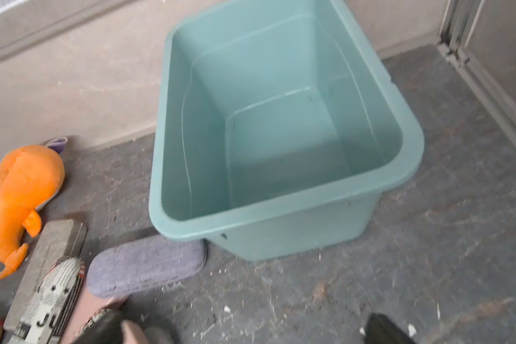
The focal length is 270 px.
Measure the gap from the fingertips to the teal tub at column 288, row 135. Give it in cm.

Approx. 37.8 centimeters.

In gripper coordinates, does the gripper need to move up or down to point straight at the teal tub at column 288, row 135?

Down.

